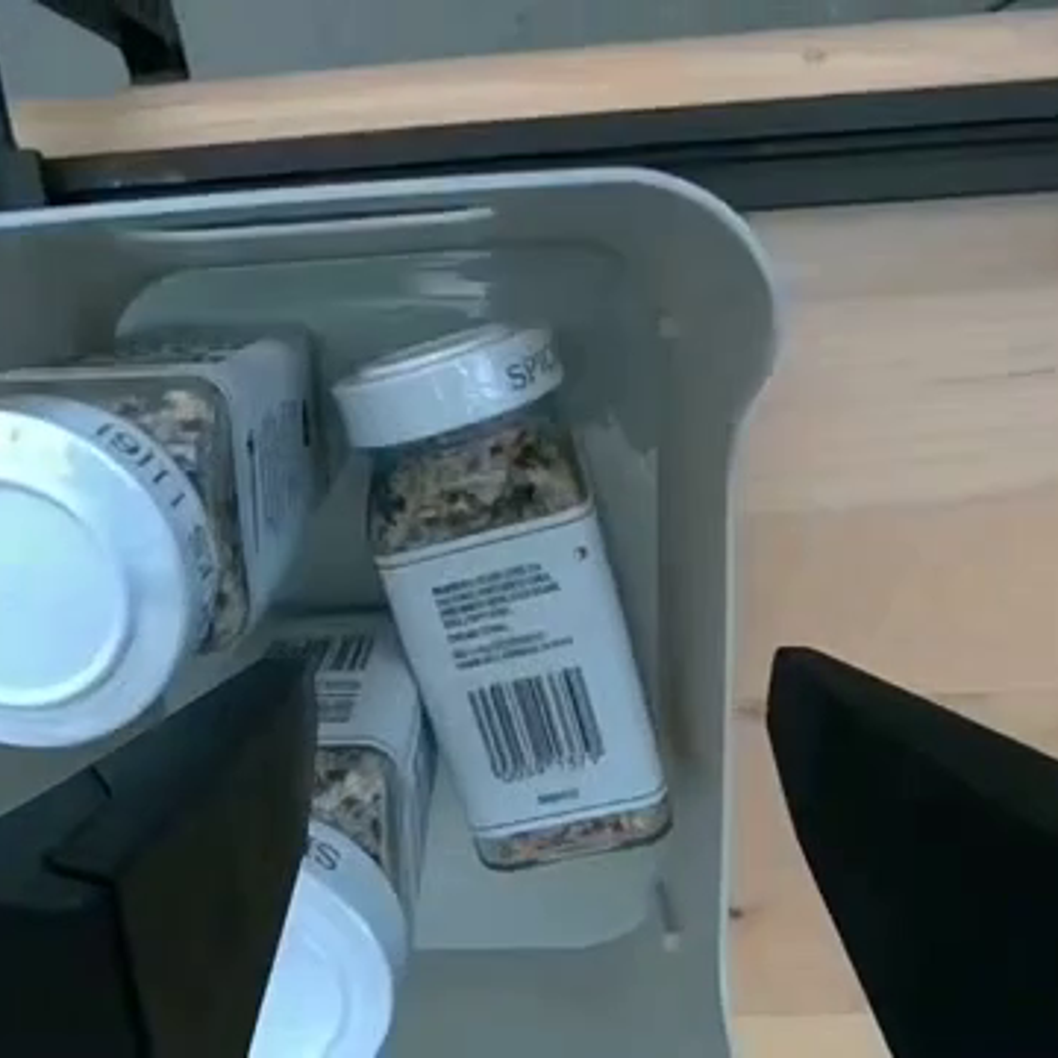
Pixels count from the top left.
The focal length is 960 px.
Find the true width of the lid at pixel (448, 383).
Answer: Approx. 0.016 m
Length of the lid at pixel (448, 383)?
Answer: Approx. 0.040 m
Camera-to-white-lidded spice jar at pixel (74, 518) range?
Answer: Approx. 0.112 m
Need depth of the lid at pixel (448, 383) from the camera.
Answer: Approx. 0.168 m
